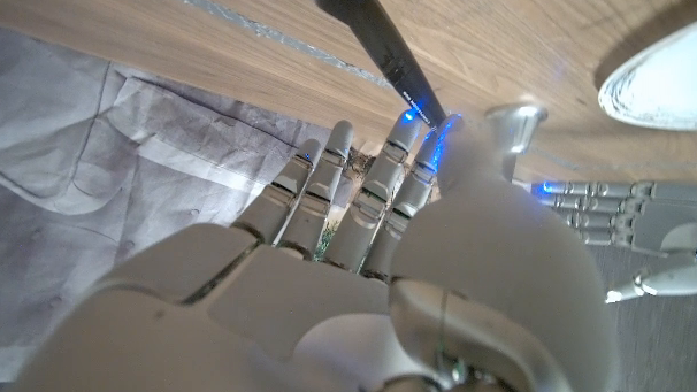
What's the camera depth reading for the surface at column 261, row 78 in millimeters? No need to be exact. Tell me briefly. Answer: 376 mm or so.
Tell me the distance from the viewpoint to the surface at column 657, row 377. Report lengths in millimeters. No need to be exact. Tell me briefly. Answer: Roughly 1288 mm from the viewpoint.
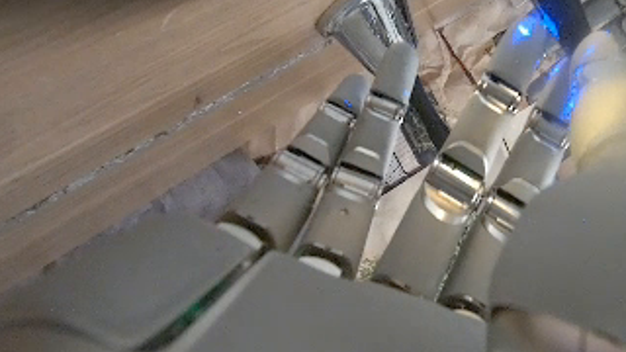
What's the camera depth reading for the surface at column 51, row 153 in millimeters? No need to be exact. Tell me briefly. Answer: 265 mm or so.
Tell me the distance from the viewpoint to the surface at column 65, row 145. Report lengths in millimeters. No need to be exact. Tell me briefly. Answer: Roughly 265 mm from the viewpoint.
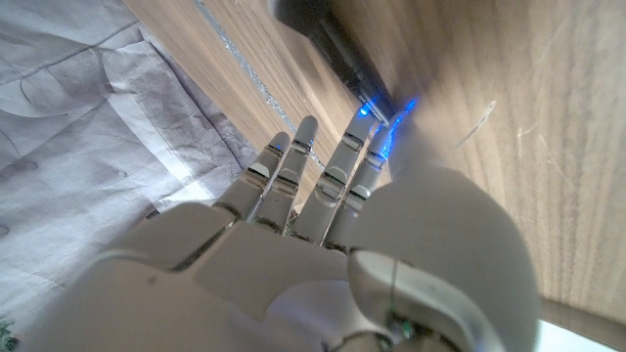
What's the camera depth reading for the surface at column 120, row 95 in millimeters? No need to be exact. Tell me briefly. Answer: 369 mm or so.
Tell me the distance from the viewpoint to the brush near column 337, row 47. Report lengths in millimeters. No need to be exact. Tell me briefly. Answer: Roughly 120 mm from the viewpoint.
